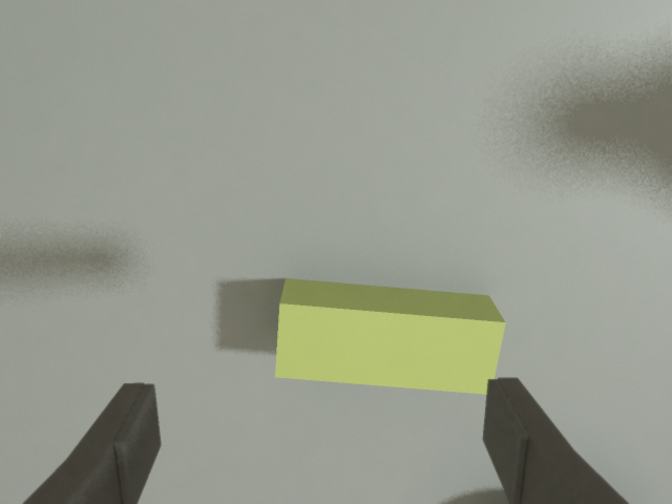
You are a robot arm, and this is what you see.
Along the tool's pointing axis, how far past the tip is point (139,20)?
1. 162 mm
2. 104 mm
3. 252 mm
2. 104 mm
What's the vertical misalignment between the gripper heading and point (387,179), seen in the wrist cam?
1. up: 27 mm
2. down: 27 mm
1. up: 27 mm
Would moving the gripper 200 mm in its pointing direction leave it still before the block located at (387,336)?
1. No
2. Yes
1. No
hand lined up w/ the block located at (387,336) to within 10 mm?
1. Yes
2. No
2. No
